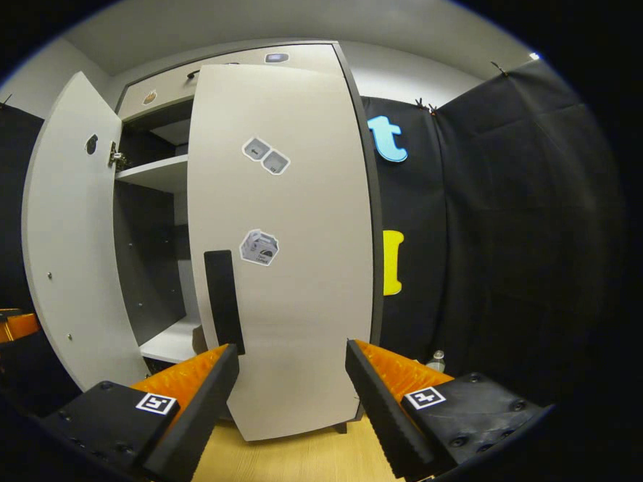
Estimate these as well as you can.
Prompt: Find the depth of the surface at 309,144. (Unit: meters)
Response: Looks like 0.326 m.

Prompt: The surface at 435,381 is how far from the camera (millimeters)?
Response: That's 79 mm.

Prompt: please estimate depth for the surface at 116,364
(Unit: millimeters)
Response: Roughly 253 mm.

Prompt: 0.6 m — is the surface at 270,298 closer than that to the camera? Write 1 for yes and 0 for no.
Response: 1

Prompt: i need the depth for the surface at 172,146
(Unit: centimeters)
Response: It's roughly 56.5 cm from the lens.

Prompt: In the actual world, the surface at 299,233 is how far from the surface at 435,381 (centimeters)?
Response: Around 27.7 cm, point to point.

